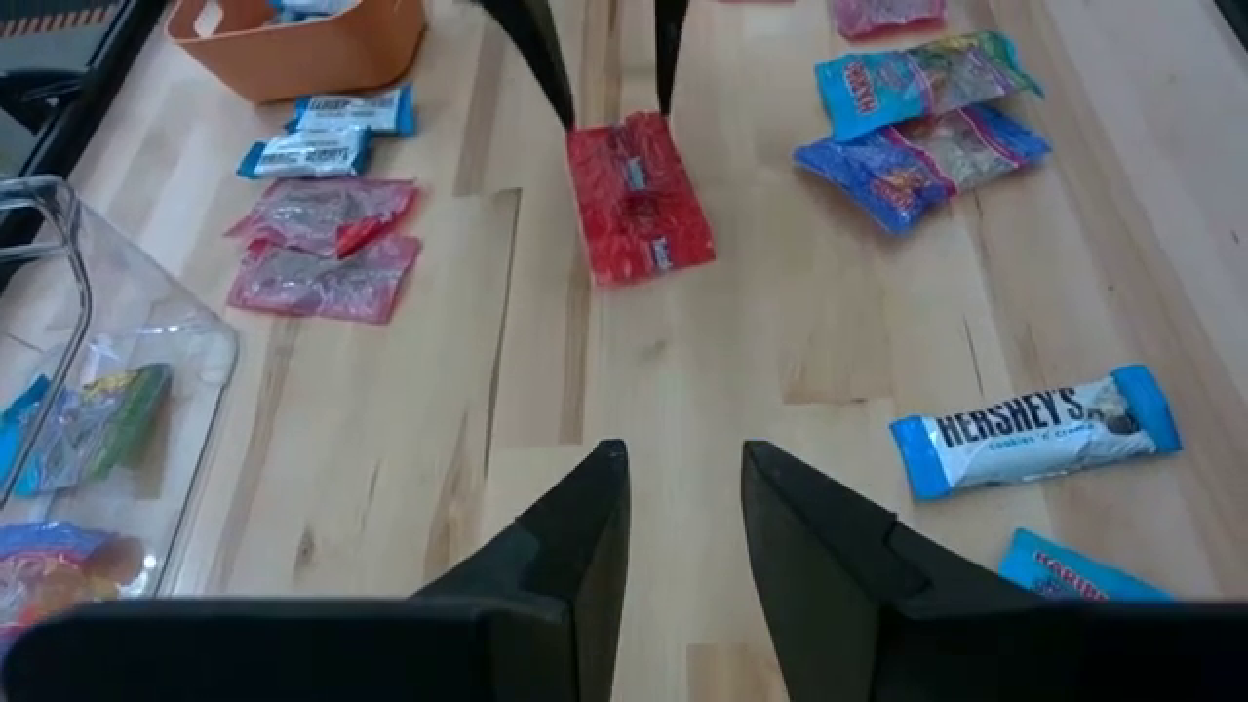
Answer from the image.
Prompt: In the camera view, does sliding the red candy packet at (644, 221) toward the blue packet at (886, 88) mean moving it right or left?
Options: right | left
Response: right

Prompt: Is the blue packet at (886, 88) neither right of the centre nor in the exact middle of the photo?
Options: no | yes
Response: no

